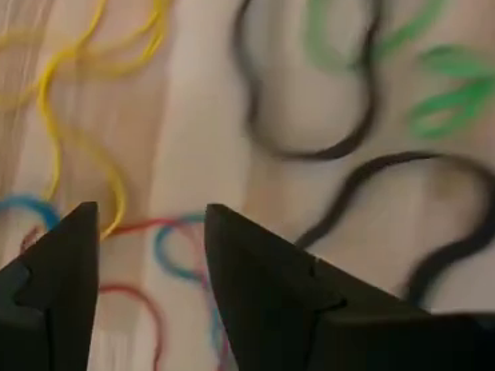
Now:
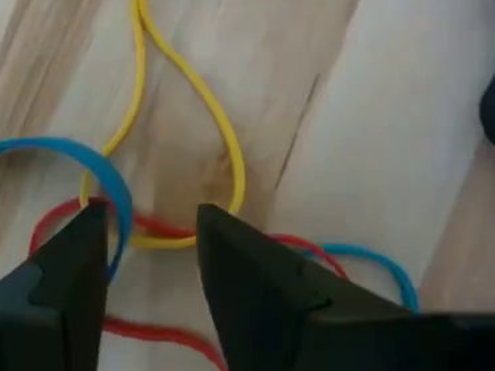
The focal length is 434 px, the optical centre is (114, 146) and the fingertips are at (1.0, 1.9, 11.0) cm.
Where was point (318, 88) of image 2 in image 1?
[156, 140]
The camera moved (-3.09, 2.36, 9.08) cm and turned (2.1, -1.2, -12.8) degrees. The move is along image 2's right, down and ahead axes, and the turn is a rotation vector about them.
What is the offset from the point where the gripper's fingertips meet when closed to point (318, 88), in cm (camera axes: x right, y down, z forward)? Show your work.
Match in image 1: (156, 140)
Lens distortion: small
Without the rotation = (156, 140) rotated by (-2.1, 1.2, 12.8) degrees = (164, 166)
Parallax in x = 164 - 318 = -154 px
Pixels from centre = 164 - 114 = 50 px
Depth = (focal length * move right - pixels from centre * move ahead) / parallax = (434 * (-3.09) - 50 * 9.08) / (-154) = (-1341.06 - 454) / (-154) = -1795.06 / (-154) = 11.7 cm
Right of the camera = (x - centre x) * depth / focal length = (318 - 114) * 11.7 / 434 = 5.5 cm
Down from the camera = (y - centre y) * depth / focal length = (88 - 146) * 11.7 / 434 = -1.6 cm
From the fingertips = (right, down, depth) - fingertips = (5.5, -1.6, 11.7) - (1.0, 1.9, 11.0) = (4.5, -3.5, 0.7) cm
Between the fingers? no
